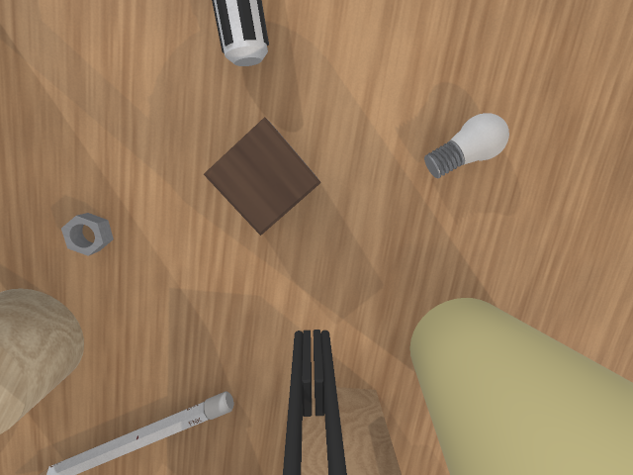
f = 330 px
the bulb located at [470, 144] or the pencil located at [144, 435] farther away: pencil
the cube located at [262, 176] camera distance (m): 0.121
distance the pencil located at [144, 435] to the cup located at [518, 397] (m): 0.173
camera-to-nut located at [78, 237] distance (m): 0.151
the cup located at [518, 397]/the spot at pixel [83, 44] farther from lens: spot at pixel [83, 44]
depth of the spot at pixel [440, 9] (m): 0.138
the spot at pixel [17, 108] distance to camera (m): 0.142
